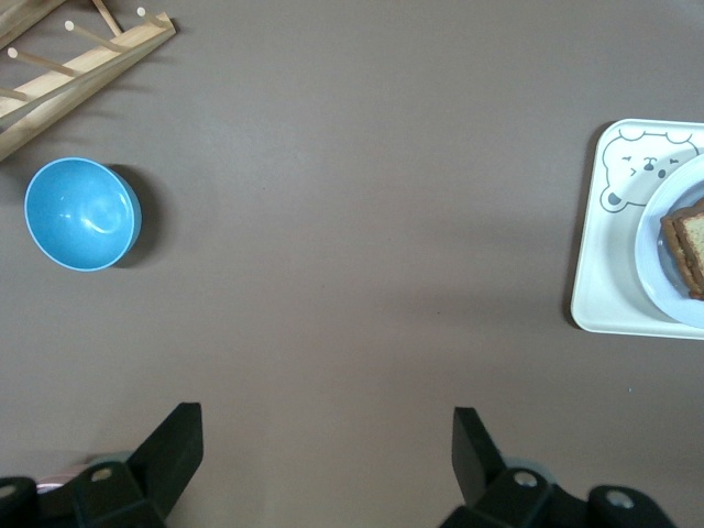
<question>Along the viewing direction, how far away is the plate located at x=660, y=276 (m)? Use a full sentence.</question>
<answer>The z-distance from the camera to the plate located at x=660, y=276 is 0.515 meters.</answer>
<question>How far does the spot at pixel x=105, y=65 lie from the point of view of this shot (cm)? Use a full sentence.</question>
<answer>Seen from the camera, the spot at pixel x=105, y=65 lies at a depth of 49.6 centimeters.</answer>
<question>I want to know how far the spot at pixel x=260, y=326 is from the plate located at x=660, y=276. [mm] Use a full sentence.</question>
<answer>The straight-line distance between the spot at pixel x=260, y=326 and the plate located at x=660, y=276 is 509 millimeters.</answer>
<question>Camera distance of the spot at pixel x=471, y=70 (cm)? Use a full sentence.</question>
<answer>Relative to the camera, the spot at pixel x=471, y=70 sits at a depth of 51.1 centimeters.</answer>
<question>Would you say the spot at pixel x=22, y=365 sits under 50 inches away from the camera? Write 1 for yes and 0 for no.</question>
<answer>1</answer>
